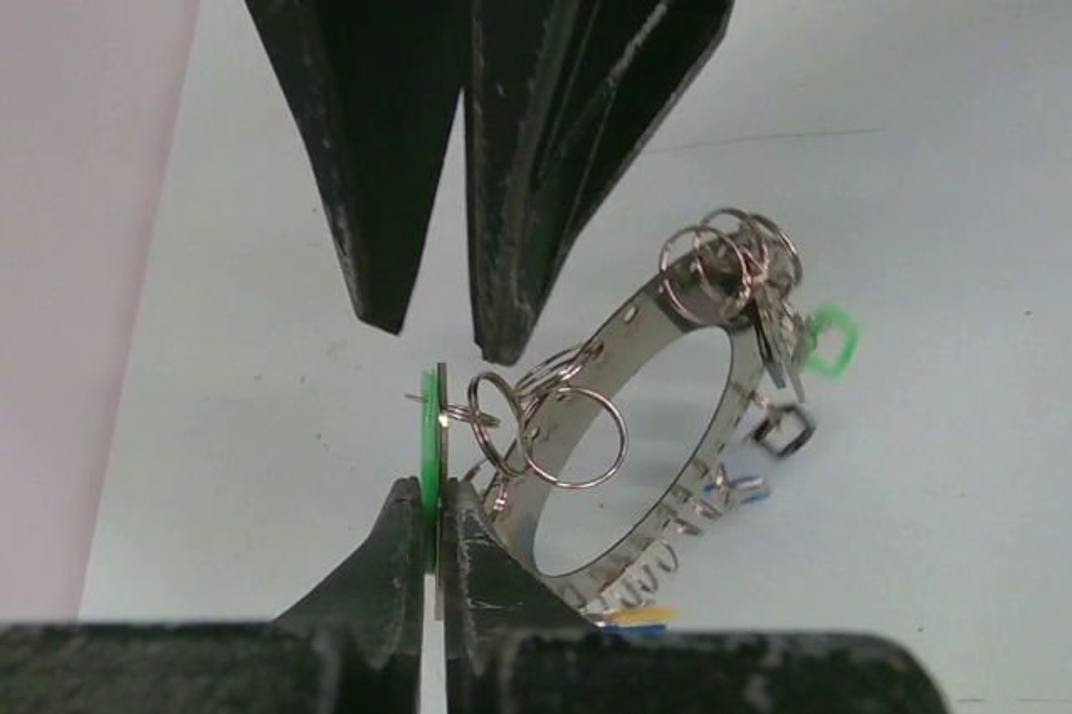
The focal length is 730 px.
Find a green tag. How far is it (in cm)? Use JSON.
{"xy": [830, 318], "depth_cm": 33.6}
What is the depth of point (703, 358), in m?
0.369
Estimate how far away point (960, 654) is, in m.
0.292
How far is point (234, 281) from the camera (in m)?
0.604
